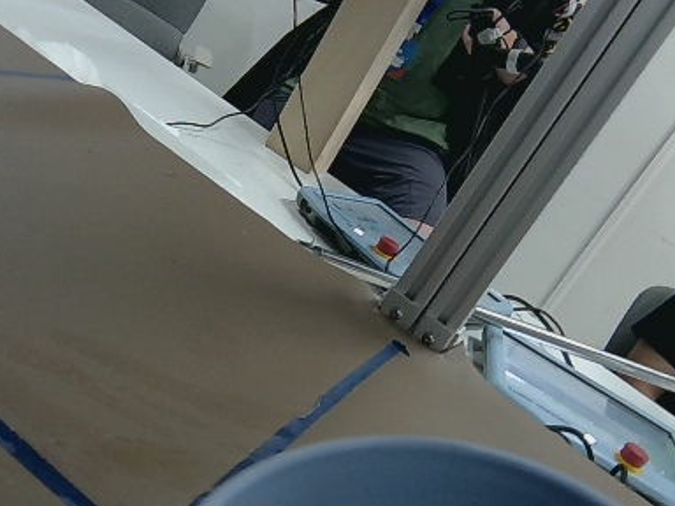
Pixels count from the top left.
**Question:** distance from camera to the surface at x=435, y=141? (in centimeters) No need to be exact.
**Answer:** 163

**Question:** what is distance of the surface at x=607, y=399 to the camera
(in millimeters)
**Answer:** 1052

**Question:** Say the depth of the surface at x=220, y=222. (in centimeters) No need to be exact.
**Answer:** 65

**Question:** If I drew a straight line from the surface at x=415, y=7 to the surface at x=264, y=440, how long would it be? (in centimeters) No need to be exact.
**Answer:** 102

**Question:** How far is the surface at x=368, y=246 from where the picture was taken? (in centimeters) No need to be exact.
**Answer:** 104

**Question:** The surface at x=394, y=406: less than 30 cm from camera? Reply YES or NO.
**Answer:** NO

